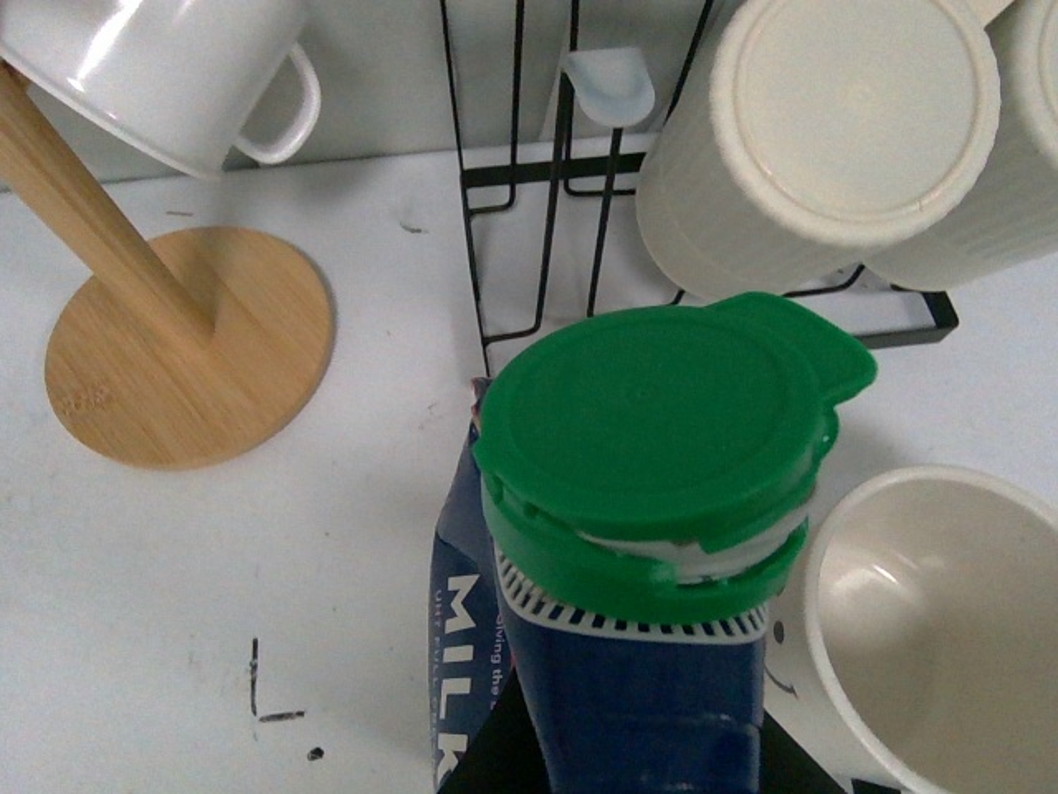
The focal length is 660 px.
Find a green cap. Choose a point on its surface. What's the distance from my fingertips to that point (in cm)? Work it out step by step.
Where the fingertips would meet: pixel (586, 546), depth ≈ 10.2 cm
Green cap: pixel (667, 422), depth ≈ 6.1 cm
Forward = object depth - fingertip depth = 6.1 - 10.2 = -4.1 cm
Right of the fingertips ≈ 0.4 cm
Down from the fingertips ≈ -2.0 cm
Total distance = √(forward² + right² + down²) = √((-4.1)² + 0.4² + (-2.0)²) = 4.6 cm
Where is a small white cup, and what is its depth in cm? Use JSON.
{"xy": [832, 124], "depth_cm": 16.2}
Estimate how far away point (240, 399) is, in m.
0.28
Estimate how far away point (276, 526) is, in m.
0.27
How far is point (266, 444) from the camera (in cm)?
28.9
